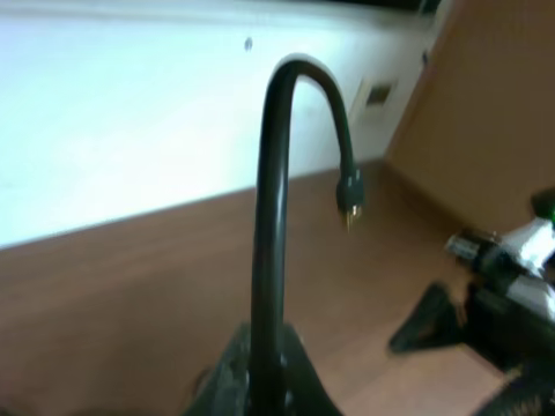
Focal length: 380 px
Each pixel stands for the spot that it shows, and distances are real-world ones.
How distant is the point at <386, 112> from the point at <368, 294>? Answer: 21.4 inches
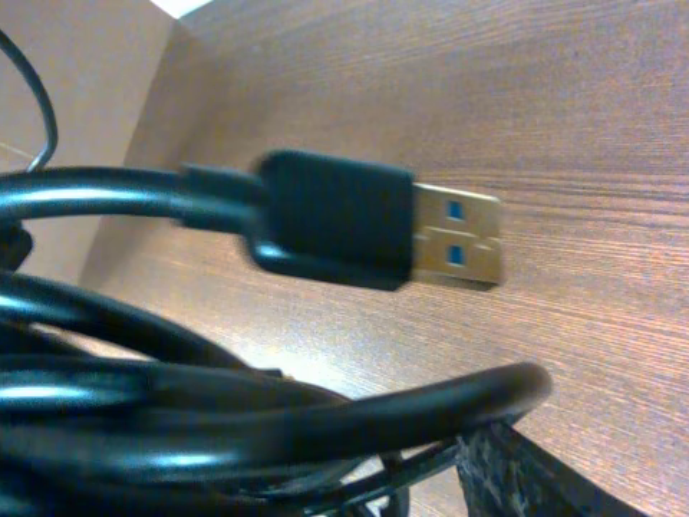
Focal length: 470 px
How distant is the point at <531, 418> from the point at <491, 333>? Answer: 2.6 inches
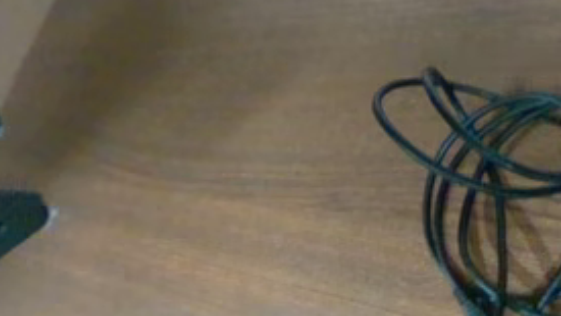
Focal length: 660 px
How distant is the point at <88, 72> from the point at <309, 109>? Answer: 15.9 inches
